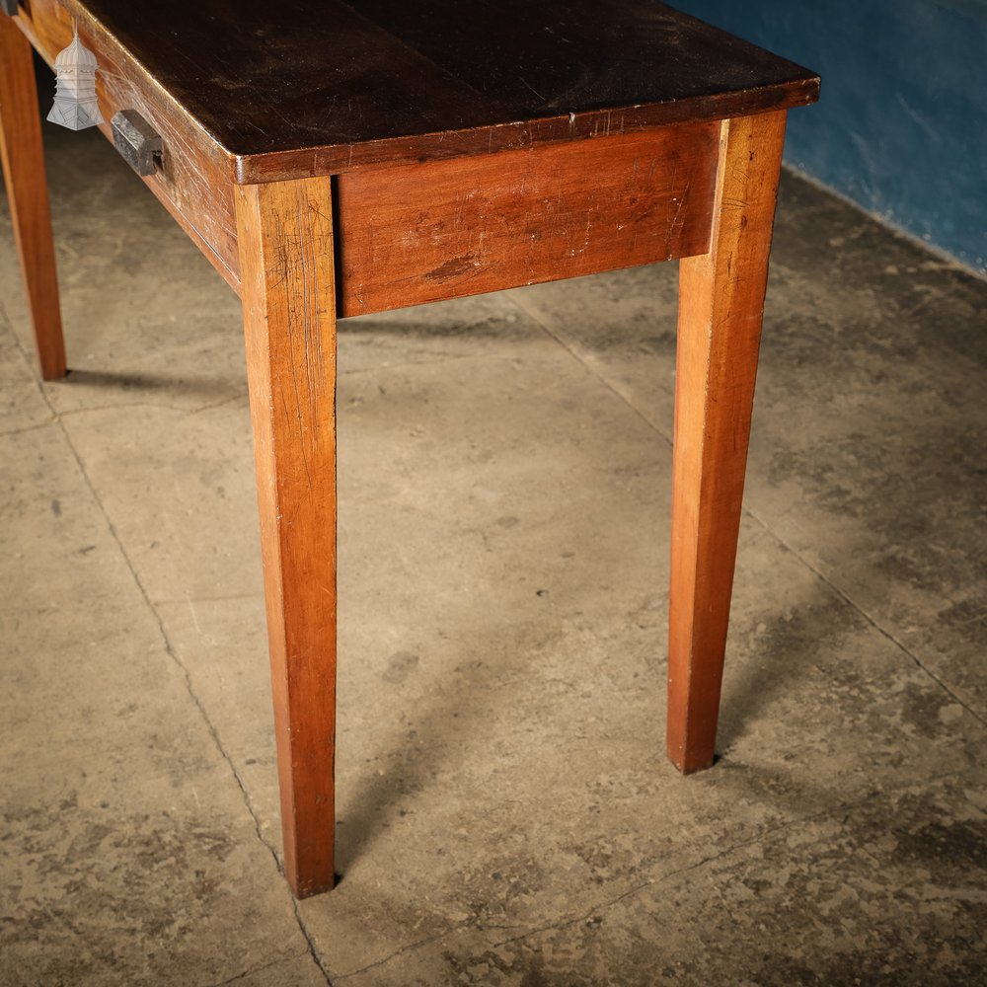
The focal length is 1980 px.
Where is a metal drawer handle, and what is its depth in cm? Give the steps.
Position in the image: (136, 141)
Edge pixels: (119, 111), (153, 173)
Span in the image = sqrt((153 - 119)^2 + (173 - 111)^2) = 71 px
Real span: about 6.6 cm
Depth = focal length * real span / span in the image = 1980 * 6.6 / 71 = 184.1 cm
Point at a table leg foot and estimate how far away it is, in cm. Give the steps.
Position in the image: (294, 493)
Edge pixels: (284, 183), (309, 893)
Span in the image = sqrt((309 - 284)^2 + (893 - 183)^2) = 710 px
Real span: about 63.8 cm
Depth = focal length * real span / span in the image = 1980 * 63.8 / 710 = 177.9 cm
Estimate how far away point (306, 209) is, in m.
1.647
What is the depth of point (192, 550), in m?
2.546
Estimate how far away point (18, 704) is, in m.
2.254
